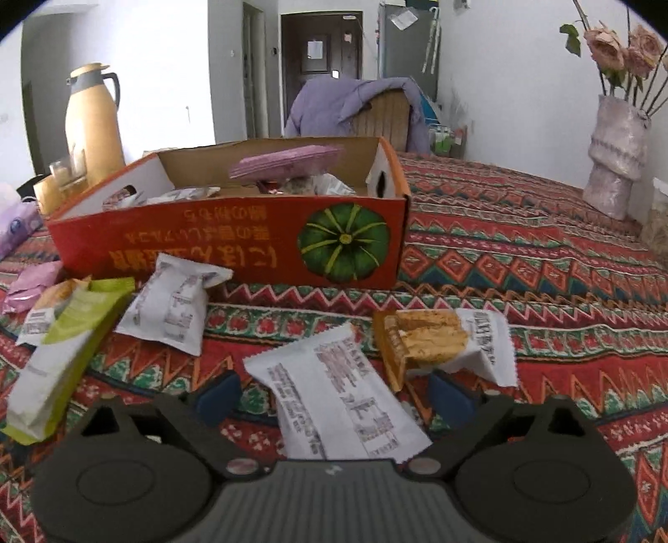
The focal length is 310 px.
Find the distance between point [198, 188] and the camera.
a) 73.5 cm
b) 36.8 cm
b)
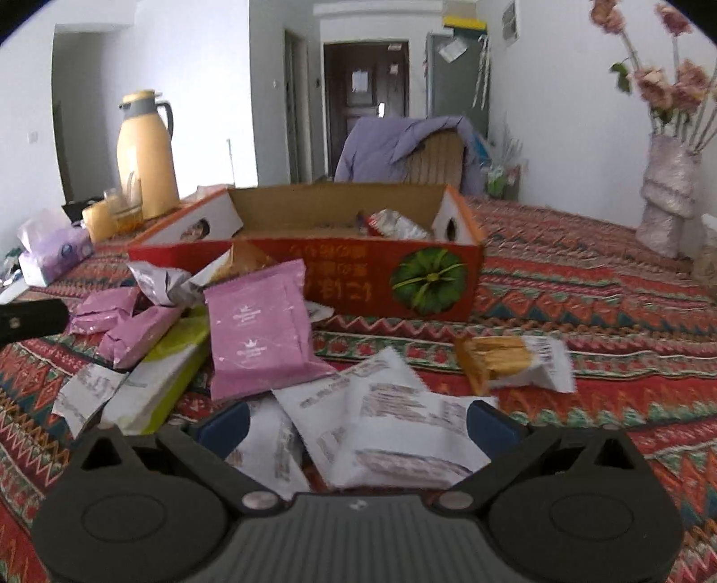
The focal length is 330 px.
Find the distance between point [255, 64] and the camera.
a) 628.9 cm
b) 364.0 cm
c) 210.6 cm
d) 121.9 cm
c)
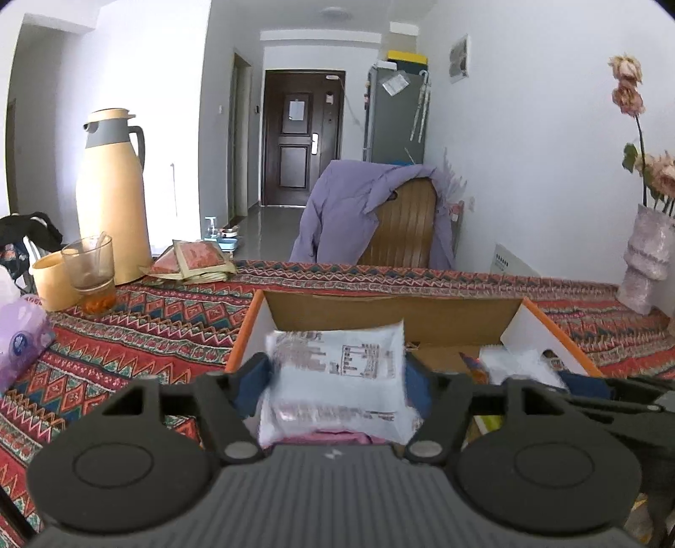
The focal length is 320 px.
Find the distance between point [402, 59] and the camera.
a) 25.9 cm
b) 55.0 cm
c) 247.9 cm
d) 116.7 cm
c)
